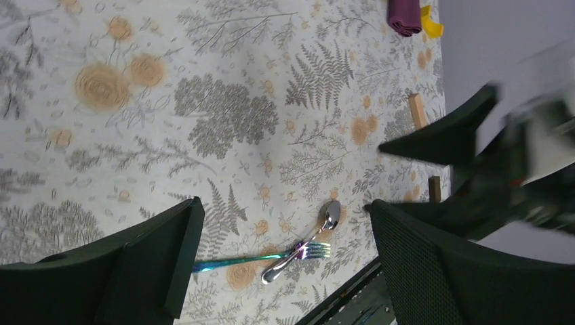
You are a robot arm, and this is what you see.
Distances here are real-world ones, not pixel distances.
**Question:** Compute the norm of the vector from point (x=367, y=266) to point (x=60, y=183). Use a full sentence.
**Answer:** The direct distance between point (x=367, y=266) and point (x=60, y=183) works out to 46.7 cm.

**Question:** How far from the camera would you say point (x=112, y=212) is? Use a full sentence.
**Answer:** The distance from the camera to point (x=112, y=212) is 25.3 cm.

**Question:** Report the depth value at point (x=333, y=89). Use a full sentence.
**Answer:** The camera sees point (x=333, y=89) at a depth of 44.0 cm.

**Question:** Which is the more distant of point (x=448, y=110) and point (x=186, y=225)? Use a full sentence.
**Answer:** Looking at point (x=448, y=110) and point (x=186, y=225), the one further back is point (x=448, y=110).

